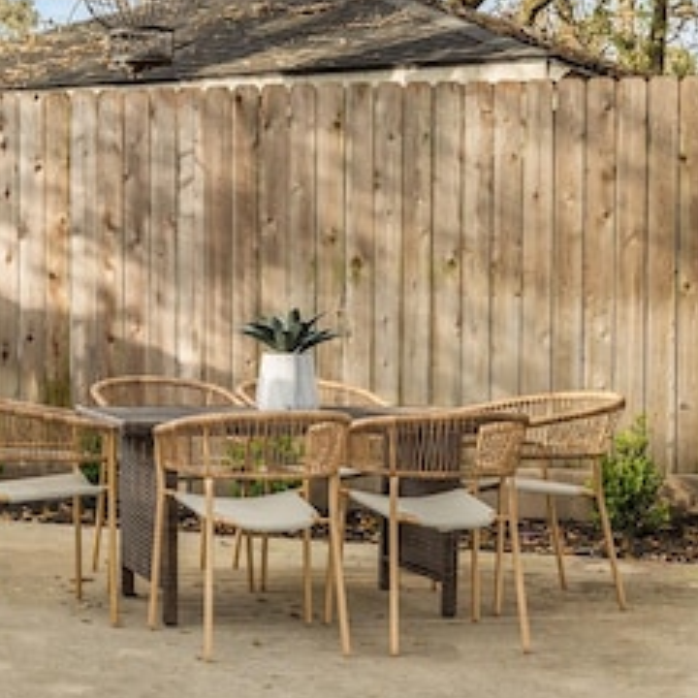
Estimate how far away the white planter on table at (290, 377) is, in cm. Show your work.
Opposite edges: (256, 382), (317, 381)
Physical span ≈ 20.9 cm
Apparent span = √((317 - 256)² + (382 - 381)²) = 61 px
Focal length ≈ 1660 px
Distance from the camera = focal length × physical span / apparent span = 1660 × 20.9 / 61 = 568.8 cm
